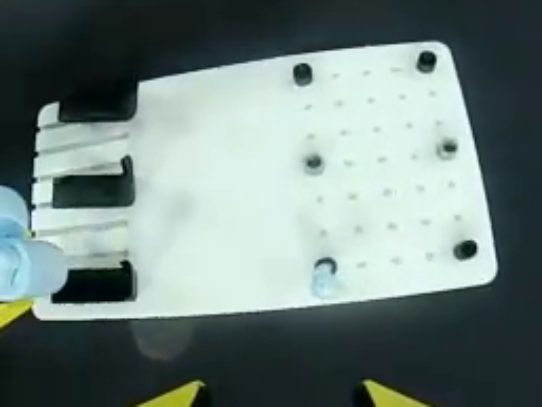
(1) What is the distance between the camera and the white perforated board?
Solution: about 25.9 centimetres
